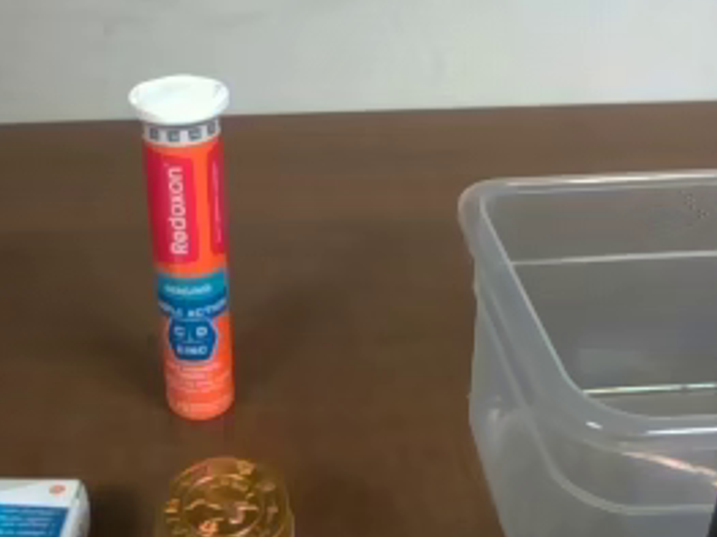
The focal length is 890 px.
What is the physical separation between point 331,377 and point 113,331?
0.105 m

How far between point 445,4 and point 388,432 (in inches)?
13.62

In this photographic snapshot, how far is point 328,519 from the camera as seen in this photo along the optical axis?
0.315 metres

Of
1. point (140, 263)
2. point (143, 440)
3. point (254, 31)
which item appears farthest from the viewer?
point (254, 31)

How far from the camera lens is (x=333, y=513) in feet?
1.042

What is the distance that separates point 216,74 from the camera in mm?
601

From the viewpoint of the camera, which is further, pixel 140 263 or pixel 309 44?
pixel 309 44

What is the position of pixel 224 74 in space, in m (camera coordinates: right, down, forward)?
(-0.093, -0.134, 0.601)

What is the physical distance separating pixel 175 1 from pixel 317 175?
0.156 meters

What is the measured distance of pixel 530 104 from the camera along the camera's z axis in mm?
643

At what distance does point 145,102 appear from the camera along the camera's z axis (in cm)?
28.3

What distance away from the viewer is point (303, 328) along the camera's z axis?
41.0cm

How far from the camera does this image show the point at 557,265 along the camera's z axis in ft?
1.107

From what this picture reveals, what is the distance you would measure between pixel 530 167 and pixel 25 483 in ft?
1.230

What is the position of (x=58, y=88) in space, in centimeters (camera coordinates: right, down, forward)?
(-20.7, -12.4, 58.9)

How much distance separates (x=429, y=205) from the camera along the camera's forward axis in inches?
20.28

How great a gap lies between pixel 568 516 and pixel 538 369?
0.041 meters

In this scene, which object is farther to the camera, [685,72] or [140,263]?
[685,72]

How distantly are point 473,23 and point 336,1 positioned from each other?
0.312 feet

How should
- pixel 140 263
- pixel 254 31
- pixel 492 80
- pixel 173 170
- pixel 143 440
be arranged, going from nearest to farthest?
pixel 173 170, pixel 143 440, pixel 140 263, pixel 254 31, pixel 492 80

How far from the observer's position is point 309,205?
0.511 meters

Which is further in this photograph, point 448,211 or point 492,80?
point 492,80

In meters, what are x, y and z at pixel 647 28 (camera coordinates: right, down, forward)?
(0.198, -0.166, 0.624)
